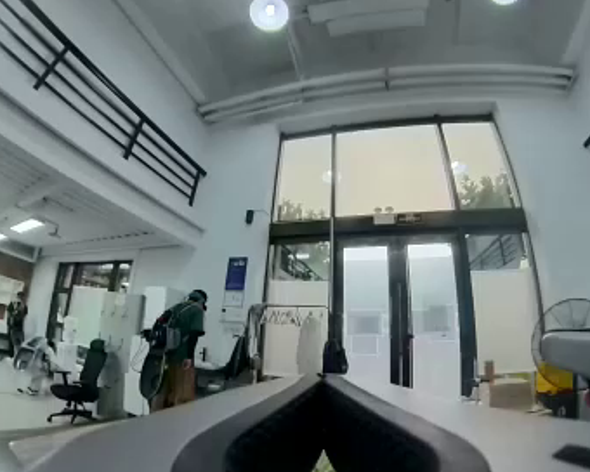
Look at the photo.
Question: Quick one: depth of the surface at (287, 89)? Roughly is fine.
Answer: Looks like 383 centimeters.

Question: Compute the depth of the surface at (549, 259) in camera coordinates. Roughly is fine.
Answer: That's 224 centimeters.

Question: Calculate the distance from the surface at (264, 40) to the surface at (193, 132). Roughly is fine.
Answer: I'd say 196 centimeters.

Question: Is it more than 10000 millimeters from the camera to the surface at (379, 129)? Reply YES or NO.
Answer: NO.

